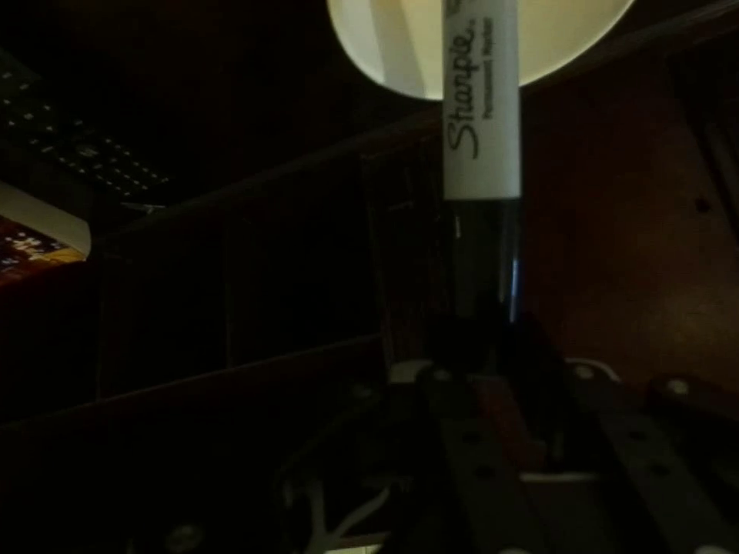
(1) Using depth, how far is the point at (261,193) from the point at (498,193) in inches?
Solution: 11.9
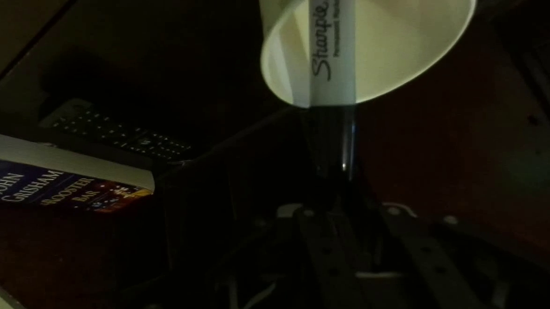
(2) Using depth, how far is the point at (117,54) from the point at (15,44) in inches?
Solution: 2.6
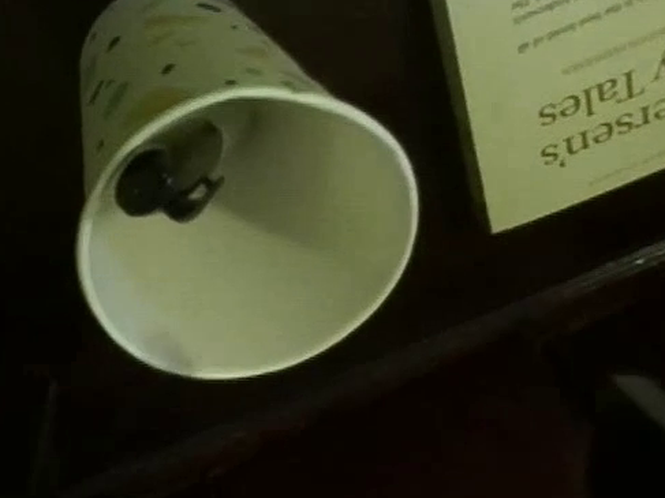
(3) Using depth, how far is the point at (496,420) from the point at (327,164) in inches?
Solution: 7.5
